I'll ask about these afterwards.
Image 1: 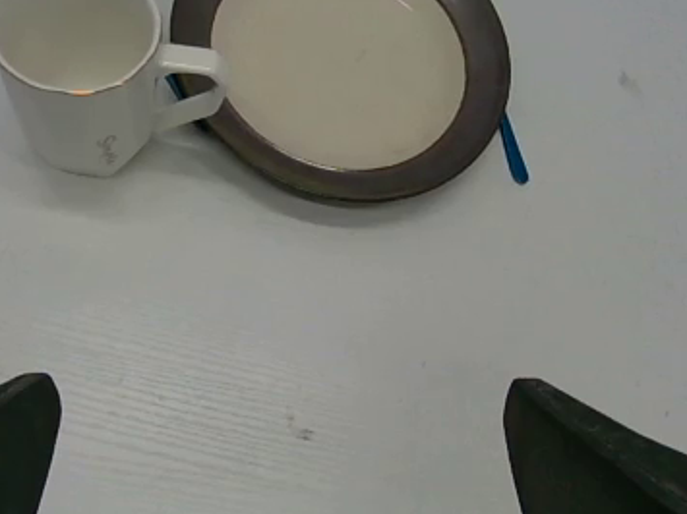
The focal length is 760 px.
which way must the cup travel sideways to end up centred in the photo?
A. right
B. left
A.
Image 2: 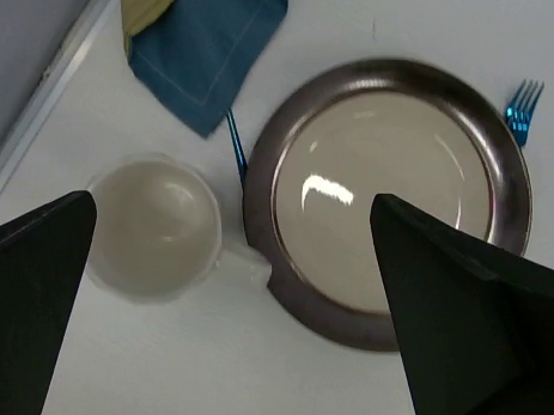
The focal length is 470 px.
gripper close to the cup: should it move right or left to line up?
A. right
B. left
B.
